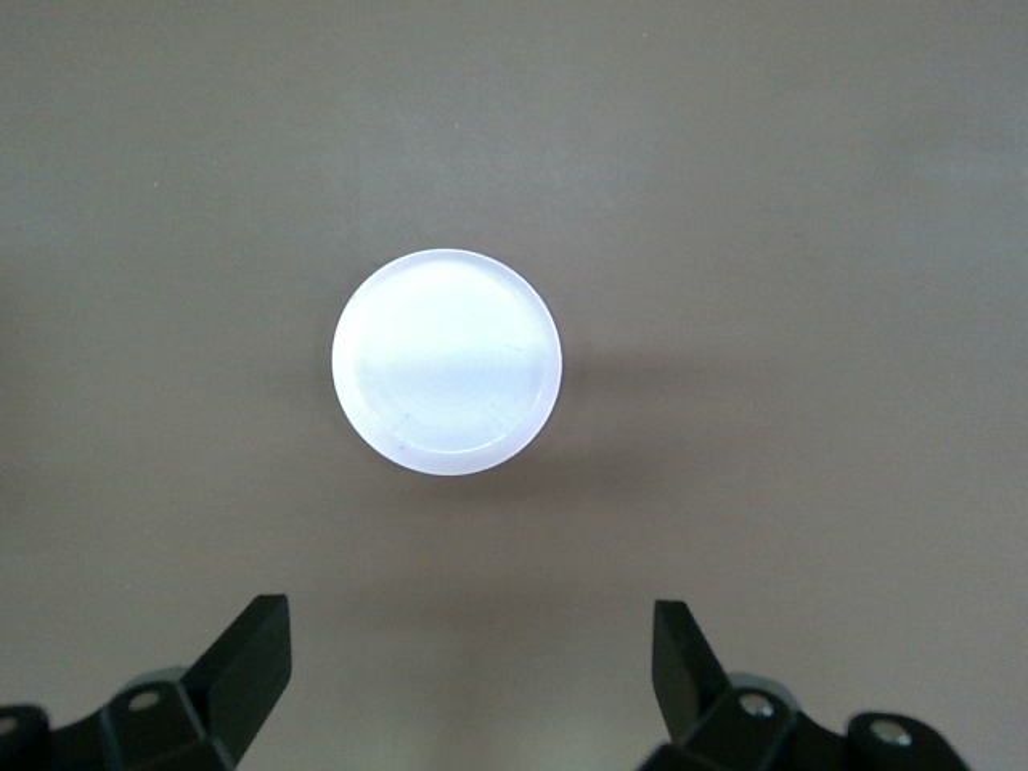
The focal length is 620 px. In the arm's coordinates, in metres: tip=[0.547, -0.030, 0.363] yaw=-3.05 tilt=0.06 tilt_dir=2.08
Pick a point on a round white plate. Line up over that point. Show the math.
Round white plate: at (448, 362)
Where the gripper would land: (490, 387)
Gap right in the picture ≈ -0.034 m
Gap up in the picture ≈ 0.022 m
Picture right, in the arm's axes = (cos(yaw), sin(yaw)) = (cos(-3.05), sin(-3.05)) = (-0.996, -0.091)
Picture up, in the arm's axes = (-sin(yaw), cos(yaw)) = (0.091, -0.996)
Move = gap right × picture right + gap up × picture up = -0.034 × (-0.996, -0.091) + 0.022 × (0.091, -0.996) = (0.036, -0.019) m
Goal = tip + move = (0.547, -0.030) + (0.036, -0.019) = (0.583, -0.049) m
Distance to move = √(0.036² + (-0.019)²) = 0.041 m
Already lined up (within 0.02 m)? 0.041 ≥ 0.02, so no
